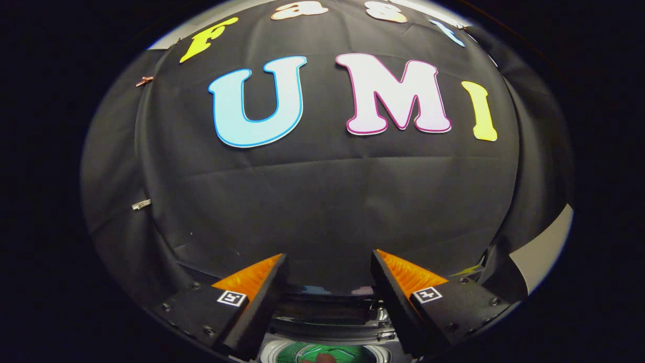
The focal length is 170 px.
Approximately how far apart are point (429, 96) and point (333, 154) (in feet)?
1.241

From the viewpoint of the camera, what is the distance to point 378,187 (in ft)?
1.536

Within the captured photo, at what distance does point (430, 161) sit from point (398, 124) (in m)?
0.168

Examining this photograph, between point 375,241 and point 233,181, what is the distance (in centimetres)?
49.7

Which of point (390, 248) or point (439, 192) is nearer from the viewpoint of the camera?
point (439, 192)

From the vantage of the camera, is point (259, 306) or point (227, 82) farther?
point (227, 82)

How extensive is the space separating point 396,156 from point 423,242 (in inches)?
15.14

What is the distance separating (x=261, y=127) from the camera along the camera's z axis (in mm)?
419

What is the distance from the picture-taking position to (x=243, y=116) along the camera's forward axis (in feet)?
1.337

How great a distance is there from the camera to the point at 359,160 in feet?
1.470

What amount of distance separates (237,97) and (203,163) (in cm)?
25.0

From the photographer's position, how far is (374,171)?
1.497ft

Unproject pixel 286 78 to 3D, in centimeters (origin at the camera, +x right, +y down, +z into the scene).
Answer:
(-10.2, -32.6, 38.3)

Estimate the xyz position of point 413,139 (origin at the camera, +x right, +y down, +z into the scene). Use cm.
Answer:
(26.3, -14.2, 43.3)

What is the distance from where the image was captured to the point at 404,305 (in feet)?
0.196

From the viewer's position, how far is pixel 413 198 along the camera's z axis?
47.6 centimetres

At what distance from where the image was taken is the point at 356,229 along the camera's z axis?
50.1cm

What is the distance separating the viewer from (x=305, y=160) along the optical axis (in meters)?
0.446

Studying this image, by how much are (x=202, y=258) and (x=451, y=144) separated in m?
1.113

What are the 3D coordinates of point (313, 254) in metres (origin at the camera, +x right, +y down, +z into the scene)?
(-0.034, 0.280, 0.525)

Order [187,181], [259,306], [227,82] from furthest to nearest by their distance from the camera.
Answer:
[187,181] → [227,82] → [259,306]

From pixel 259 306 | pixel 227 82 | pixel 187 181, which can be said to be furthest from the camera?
pixel 187 181
